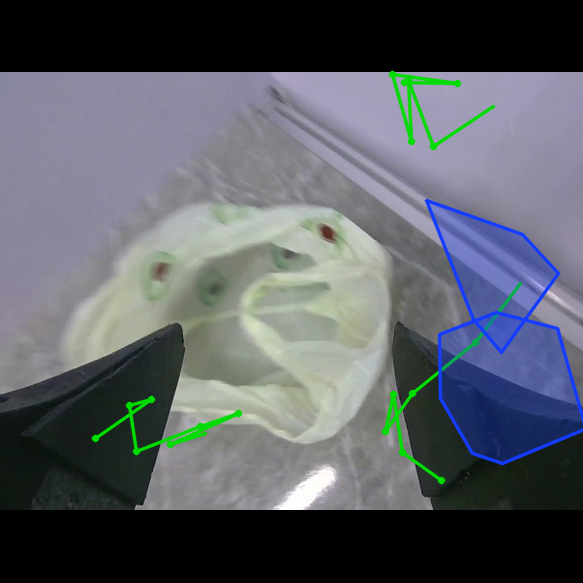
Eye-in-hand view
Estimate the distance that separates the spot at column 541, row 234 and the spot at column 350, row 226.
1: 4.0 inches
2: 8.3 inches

2

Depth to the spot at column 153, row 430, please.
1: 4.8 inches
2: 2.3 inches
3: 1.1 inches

1

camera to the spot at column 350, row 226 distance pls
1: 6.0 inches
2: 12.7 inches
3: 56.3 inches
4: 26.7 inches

2

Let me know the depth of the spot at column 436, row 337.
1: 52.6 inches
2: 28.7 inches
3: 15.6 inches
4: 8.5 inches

3

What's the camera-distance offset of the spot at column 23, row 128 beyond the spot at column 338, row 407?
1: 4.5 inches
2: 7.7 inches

2

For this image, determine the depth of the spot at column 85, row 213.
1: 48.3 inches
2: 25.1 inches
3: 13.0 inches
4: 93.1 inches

2

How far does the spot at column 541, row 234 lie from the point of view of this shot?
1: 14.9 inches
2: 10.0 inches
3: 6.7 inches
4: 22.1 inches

1

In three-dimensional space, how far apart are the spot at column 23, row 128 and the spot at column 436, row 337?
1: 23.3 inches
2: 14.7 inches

1

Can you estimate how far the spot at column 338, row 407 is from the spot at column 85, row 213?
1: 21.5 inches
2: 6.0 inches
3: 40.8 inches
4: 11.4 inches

1

